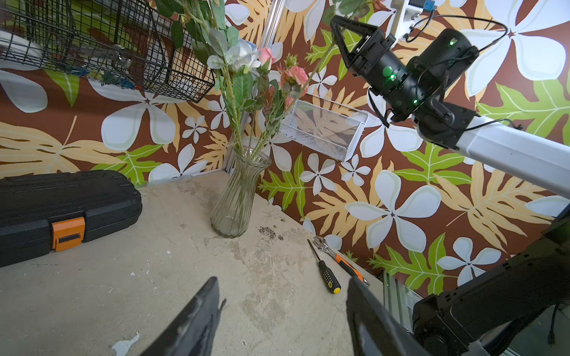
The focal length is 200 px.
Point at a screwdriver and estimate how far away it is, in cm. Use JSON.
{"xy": [333, 286], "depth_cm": 49.7}
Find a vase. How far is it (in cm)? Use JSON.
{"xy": [230, 215], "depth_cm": 50.0}
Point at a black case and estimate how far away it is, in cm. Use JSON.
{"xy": [104, 204], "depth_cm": 36.7}
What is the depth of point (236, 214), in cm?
50.1
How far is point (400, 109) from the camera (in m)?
0.36
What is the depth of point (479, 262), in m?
0.57
